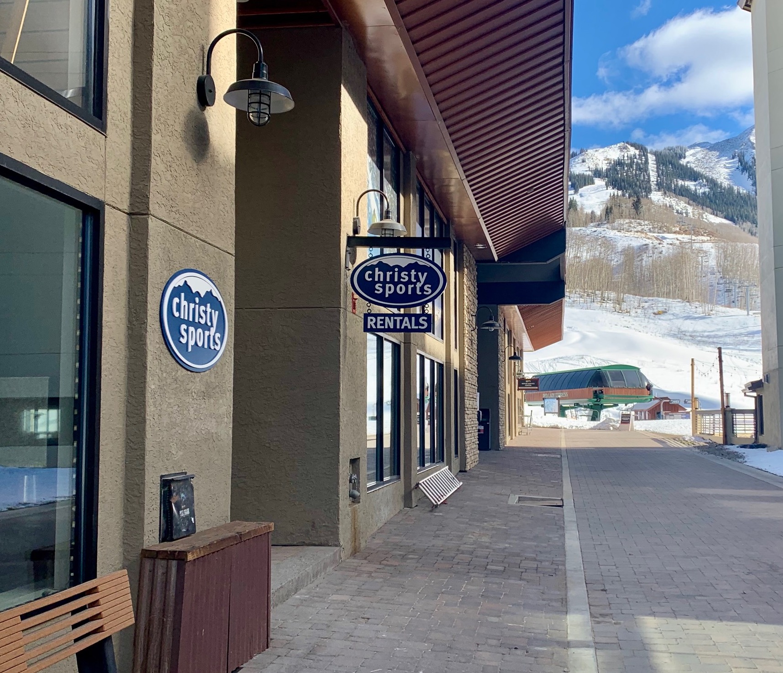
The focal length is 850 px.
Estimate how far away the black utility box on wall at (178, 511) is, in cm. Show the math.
Edge pixels: (178, 472), (178, 539)
Actual size ≈ 36.5 cm
Size in pixels = 539 − 472 = 67 px
Distance from the camera = focal length × actual size ÷ size in pixels = 850 × 36.5 ÷ 67 = 463.1 cm
